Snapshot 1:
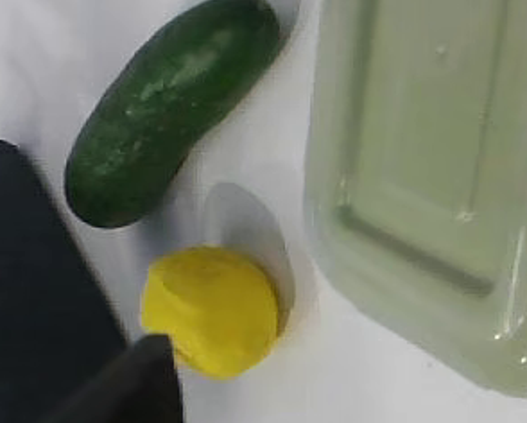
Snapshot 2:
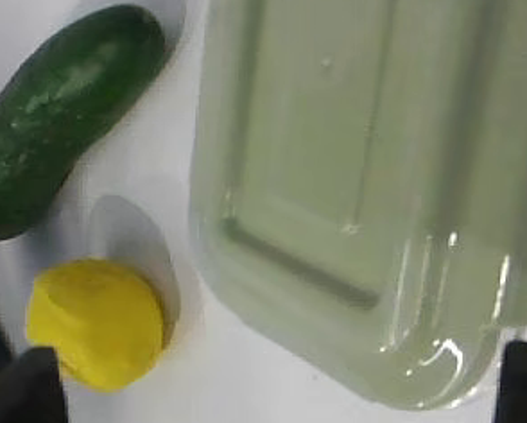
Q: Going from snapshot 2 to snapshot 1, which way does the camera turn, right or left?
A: left
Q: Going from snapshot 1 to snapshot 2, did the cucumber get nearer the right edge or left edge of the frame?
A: left edge
